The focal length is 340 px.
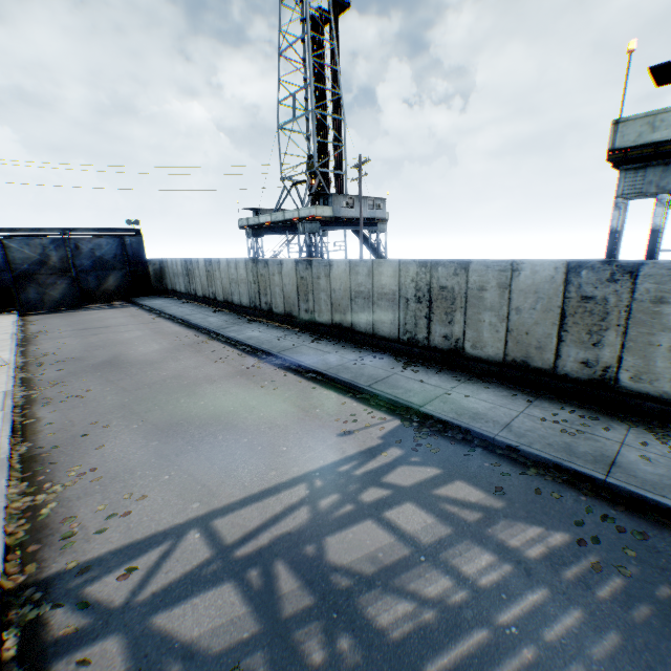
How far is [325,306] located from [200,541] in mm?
10903

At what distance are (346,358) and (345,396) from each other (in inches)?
111

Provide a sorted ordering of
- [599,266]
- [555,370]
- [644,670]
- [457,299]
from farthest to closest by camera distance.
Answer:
[457,299]
[555,370]
[599,266]
[644,670]

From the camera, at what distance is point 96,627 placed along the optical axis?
3.92m

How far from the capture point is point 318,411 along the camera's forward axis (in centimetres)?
880

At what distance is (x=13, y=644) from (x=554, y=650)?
5.92 meters

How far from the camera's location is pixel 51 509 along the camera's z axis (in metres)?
5.78

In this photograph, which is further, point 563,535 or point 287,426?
point 287,426

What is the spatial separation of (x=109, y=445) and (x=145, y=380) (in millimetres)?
4152

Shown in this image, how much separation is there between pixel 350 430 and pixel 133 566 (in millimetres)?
4594

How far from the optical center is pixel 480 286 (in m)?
9.57

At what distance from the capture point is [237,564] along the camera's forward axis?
462cm

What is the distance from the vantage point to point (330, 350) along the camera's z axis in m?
13.1

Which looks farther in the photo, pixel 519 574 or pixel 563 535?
pixel 563 535

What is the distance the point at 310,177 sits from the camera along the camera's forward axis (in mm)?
33906

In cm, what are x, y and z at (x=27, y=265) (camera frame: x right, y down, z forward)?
(-2367, -536, 2581)

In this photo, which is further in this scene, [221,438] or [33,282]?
[33,282]

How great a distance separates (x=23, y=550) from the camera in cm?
498

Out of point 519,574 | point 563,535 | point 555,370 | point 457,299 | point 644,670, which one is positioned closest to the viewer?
point 644,670

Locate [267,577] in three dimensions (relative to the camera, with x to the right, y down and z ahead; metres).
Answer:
(-0.89, 3.19, 4.43)

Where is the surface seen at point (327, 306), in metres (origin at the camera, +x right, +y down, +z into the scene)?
(-0.35, -1.27, 14.77)

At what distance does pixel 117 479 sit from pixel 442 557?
235 inches

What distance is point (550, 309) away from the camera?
27.5 feet
